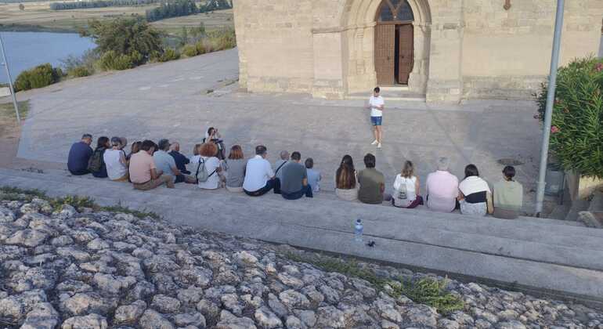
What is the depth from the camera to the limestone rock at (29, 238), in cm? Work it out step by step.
Edge pixels: (9, 237), (47, 238)
True span across the line of sight ~ 33.4 cm
Span in pixels = sqrt((47 - 9)**2 + (238 - 237)**2) = 38 px
Focal length ~ 520 px
Distance = focal length * true span / span in pixels = 520 * 33.4 / 38 = 457.1 cm
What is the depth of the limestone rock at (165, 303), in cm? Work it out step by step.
Edge pixels: (152, 298), (180, 307)
True span across the line of sight ~ 21.4 cm
Span in pixels = sqrt((180 - 152)**2 + (307 - 298)**2) = 29 px
Distance = focal length * true span / span in pixels = 520 * 21.4 / 29 = 383.7 cm
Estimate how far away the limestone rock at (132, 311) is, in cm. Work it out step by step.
Edge pixels: (114, 318), (146, 307)
True span across the line of sight ~ 23.8 cm
Span in pixels = sqrt((146 - 114)**2 + (318 - 307)**2) = 34 px
Distance = focal length * true span / span in pixels = 520 * 23.8 / 34 = 364.0 cm
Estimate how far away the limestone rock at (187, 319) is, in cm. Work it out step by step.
Edge pixels: (173, 320), (206, 320)
True span across the line of sight ~ 22.9 cm
Span in pixels = 206 - 173 = 33 px
Distance = focal length * true span / span in pixels = 520 * 22.9 / 33 = 360.8 cm
